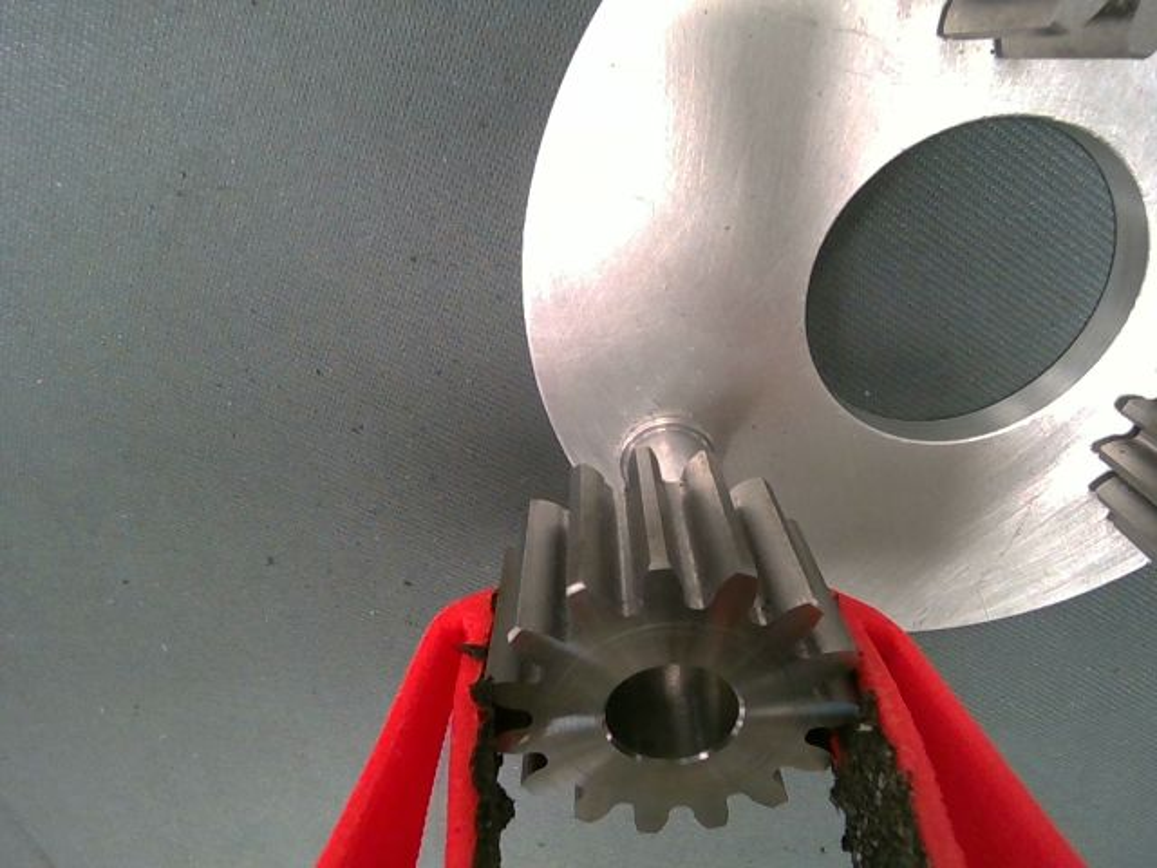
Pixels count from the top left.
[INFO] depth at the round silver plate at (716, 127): 97 mm
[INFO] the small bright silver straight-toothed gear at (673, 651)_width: 39 mm
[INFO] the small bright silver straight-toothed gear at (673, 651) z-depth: 74 mm
